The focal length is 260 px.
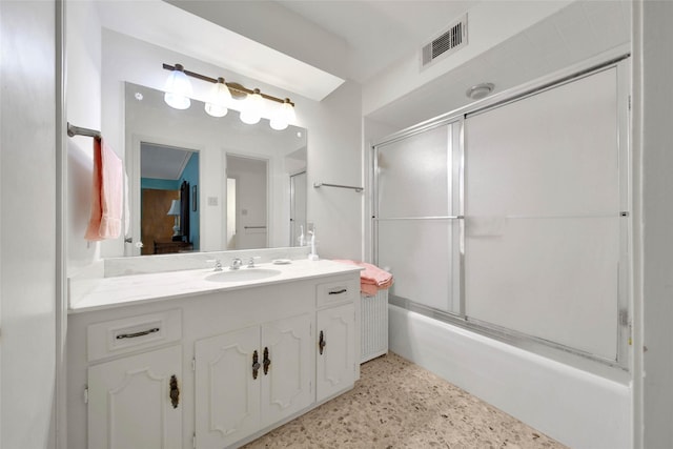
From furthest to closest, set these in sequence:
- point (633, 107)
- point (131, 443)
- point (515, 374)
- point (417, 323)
1. point (417, 323)
2. point (515, 374)
3. point (131, 443)
4. point (633, 107)

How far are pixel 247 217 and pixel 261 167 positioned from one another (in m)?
0.37

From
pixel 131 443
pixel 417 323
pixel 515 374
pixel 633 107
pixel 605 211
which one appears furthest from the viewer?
pixel 417 323

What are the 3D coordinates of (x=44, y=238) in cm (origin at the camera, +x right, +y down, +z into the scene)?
(-76, 4, 66)

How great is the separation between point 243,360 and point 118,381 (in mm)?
446

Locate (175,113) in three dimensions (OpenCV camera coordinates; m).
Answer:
(-0.96, -0.66, 1.51)

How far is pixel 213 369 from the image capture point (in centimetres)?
111

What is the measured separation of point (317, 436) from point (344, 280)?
80 centimetres

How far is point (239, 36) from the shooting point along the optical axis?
1.45 metres

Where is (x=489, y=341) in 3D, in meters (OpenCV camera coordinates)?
(0.94, 0.72, 1.57)

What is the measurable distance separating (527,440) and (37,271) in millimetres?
2054

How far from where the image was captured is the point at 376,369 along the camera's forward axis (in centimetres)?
188

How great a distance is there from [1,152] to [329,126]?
191cm

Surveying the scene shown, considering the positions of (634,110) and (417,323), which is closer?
(634,110)

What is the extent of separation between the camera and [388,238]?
2.29 m

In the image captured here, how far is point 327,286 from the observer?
1473 mm

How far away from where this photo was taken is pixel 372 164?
2395 mm

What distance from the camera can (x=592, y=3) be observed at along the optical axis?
1.14m

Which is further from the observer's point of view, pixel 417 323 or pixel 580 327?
pixel 417 323

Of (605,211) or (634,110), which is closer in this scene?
(634,110)

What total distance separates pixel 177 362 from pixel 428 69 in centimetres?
222

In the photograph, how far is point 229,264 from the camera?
5.43 feet

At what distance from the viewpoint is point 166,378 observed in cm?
101
